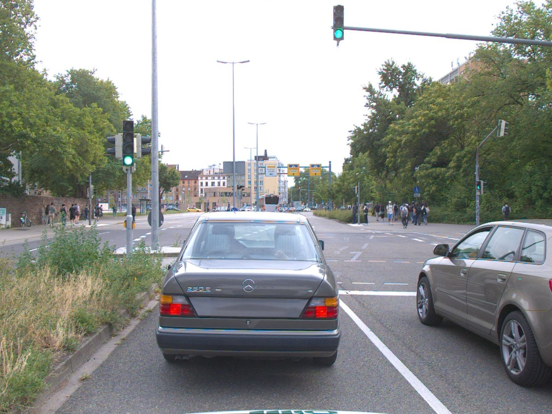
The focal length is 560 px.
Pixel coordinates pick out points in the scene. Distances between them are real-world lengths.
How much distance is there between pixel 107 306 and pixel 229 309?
301 cm

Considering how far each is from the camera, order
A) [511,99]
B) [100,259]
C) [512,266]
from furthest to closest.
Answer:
[511,99], [100,259], [512,266]

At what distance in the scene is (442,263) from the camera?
285 inches

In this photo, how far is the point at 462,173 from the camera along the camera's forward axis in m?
46.2

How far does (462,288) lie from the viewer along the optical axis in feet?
21.2

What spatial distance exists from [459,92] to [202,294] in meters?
44.1

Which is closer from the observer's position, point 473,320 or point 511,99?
point 473,320

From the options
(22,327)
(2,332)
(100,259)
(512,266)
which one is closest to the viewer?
(2,332)

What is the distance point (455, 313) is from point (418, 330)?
23.7 inches

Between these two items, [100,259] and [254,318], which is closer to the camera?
[254,318]

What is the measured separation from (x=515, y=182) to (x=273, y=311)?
1605 inches

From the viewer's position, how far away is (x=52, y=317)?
5.17 metres

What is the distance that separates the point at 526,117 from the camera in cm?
3597

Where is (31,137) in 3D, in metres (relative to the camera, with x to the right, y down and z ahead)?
(-15.11, -4.11, 34.15)

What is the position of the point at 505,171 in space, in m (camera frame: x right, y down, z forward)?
(20.87, -3.09, 51.20)

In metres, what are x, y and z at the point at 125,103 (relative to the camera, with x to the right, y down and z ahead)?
(-19.81, -12.91, 72.64)

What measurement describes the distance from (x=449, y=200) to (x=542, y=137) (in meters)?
8.25

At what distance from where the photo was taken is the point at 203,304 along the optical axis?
445 centimetres

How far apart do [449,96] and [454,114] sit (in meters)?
5.33

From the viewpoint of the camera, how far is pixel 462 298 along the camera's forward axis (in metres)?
6.49

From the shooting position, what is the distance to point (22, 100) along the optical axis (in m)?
35.7

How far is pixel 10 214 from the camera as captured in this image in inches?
1519

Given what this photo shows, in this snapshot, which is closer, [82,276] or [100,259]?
[82,276]
